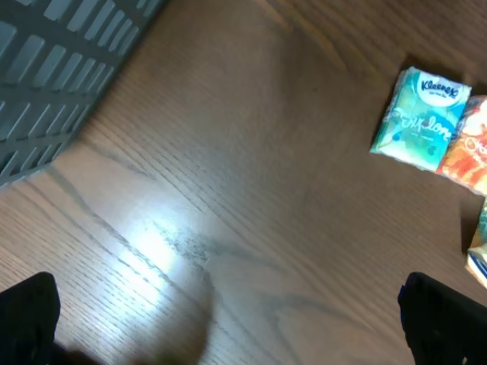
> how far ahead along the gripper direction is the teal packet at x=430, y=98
Roughly 20.7 centimeters
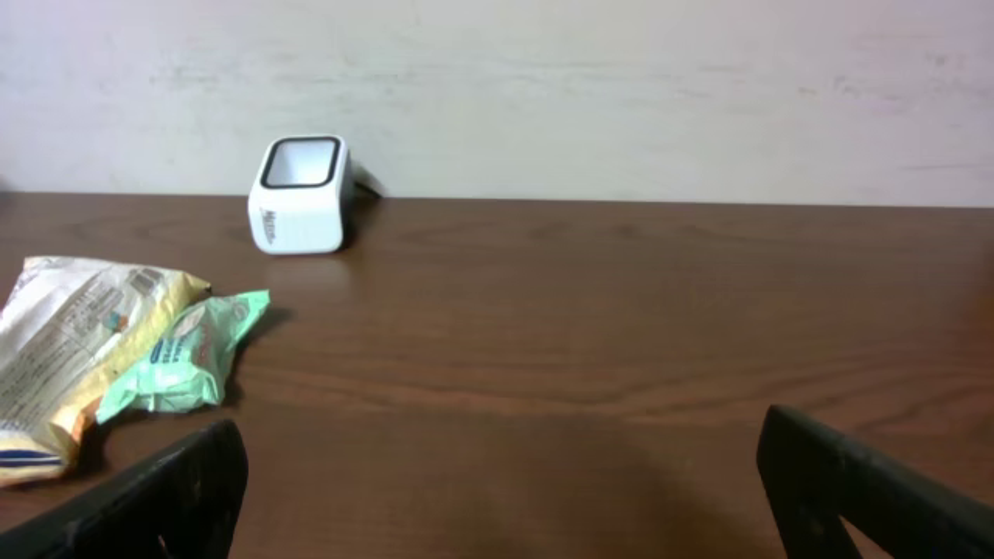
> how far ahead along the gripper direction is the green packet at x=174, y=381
Roughly 17.7 centimeters
